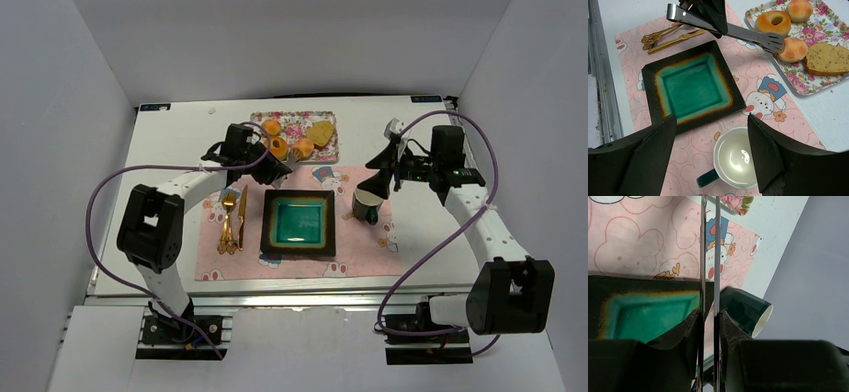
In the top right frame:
Question: Tell me if the bread roll at (794, 49) would slide into a 2.9 centimeters opening without touching the sides.
Answer: No.

Question: distance camera the mug at (735, 158)
Report lengths in centimetres. Tell me briefly.
Answer: It's about 31.2 centimeters away.

Question: What's the camera's distance to the floral tray at (800, 86) (centimetres)? Tell me briefly.
Answer: Somewhere near 36.9 centimeters.

